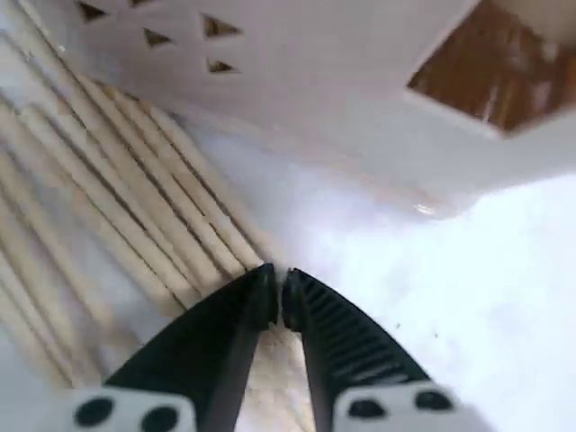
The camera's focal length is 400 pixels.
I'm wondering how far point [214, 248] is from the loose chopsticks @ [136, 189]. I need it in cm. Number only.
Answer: 3.1
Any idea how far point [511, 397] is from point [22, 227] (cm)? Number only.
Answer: 17.0
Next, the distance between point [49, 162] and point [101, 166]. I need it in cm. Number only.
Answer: 1.5
